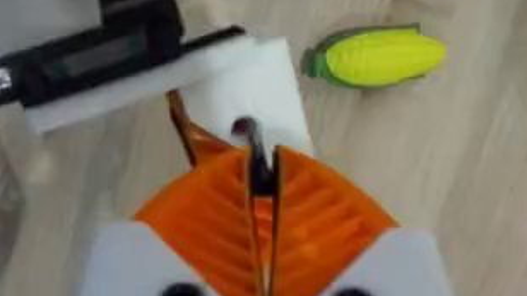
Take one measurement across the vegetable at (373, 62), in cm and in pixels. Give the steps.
Physical span ≈ 3.7 cm
Edges: (372, 28), (375, 88)
Apparent span = sqrt((375 - 372)^2 + (88 - 28)^2) = 60 px
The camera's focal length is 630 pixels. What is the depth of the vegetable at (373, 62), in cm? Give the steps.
Distance = focal length * physical span / apparent span = 630 * 3.7 / 60 = 38.9 cm
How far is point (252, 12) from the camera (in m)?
0.384
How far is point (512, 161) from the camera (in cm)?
46.3
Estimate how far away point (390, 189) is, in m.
0.444
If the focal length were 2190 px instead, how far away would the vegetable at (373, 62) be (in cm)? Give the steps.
Distance = focal length * physical span / apparent span = 2190 * 3.7 / 60 = 135.1 cm
